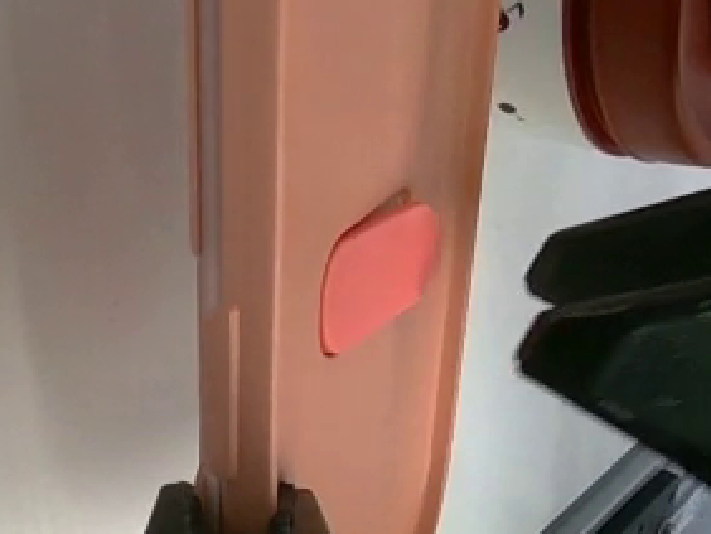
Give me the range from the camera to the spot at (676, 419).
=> 163 millimeters
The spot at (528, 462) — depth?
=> 415 millimeters
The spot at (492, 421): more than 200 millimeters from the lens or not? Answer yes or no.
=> Yes
